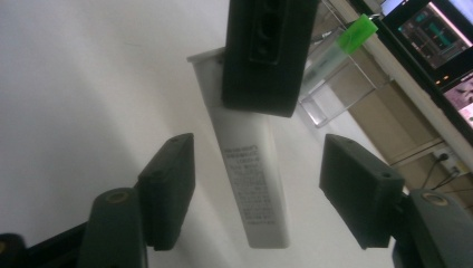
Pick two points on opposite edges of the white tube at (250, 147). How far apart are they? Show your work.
Real span ~ 1.9 cm
Edge pixels: (223, 157), (272, 140)
Apparent span = sqrt((272 - 223)**2 + (157 - 140)**2) = 52 px
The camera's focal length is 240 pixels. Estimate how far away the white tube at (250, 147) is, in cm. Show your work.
Depth = focal length * real span / apparent span = 240 * 1.9 / 52 = 8.8 cm
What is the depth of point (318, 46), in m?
0.300
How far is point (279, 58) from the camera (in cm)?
6.5
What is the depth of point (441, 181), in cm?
142.6
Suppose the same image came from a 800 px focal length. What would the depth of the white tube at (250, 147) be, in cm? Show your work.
Depth = focal length * real span / apparent span = 800 * 1.9 / 52 = 29.2 cm
